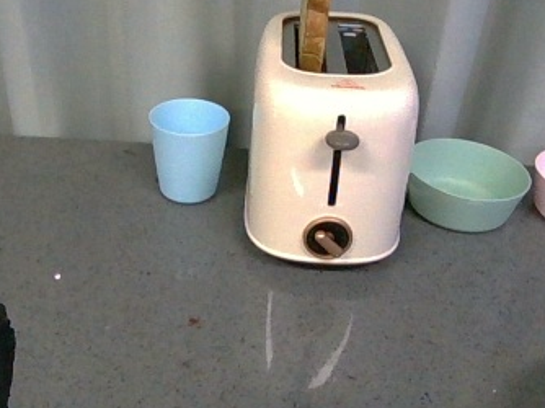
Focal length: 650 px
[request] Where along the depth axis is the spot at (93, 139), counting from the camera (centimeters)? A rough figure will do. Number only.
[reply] 76
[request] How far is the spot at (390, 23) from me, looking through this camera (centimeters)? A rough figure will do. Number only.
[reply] 70
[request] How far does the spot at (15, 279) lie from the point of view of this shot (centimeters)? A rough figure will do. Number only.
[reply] 53
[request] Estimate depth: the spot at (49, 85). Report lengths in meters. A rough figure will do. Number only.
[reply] 0.72
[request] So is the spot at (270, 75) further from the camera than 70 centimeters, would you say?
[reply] no
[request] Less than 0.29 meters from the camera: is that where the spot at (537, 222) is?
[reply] no
